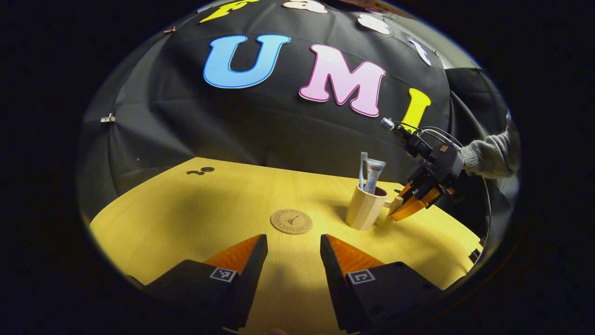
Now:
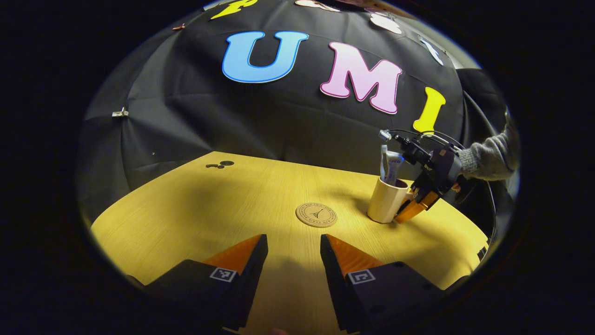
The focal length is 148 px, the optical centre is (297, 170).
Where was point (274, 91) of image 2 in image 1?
[253, 96]
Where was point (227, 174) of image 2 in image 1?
[208, 180]
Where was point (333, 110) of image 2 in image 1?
[312, 114]
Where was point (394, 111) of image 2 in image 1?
[375, 114]
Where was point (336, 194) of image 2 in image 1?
[314, 200]
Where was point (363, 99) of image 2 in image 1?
[343, 102]
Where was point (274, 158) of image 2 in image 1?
[255, 163]
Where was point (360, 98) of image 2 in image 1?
[340, 102]
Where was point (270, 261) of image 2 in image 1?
hidden
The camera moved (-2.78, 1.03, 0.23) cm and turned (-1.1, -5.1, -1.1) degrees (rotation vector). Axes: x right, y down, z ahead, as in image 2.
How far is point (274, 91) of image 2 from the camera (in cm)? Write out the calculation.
In image 1: (253, 96)
Lens distortion: too large to triangulate
Depth ≈ 46.3 cm
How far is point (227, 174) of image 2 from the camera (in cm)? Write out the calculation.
In image 1: (208, 180)
Lens distortion: too large to triangulate
Depth ≈ 42.5 cm
